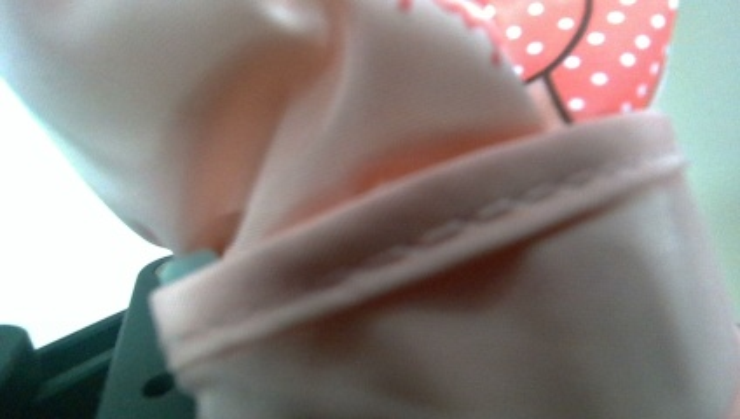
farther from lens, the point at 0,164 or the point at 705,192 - The point at 0,164.
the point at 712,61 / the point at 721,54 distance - 5 mm.
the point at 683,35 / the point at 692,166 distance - 65 mm.
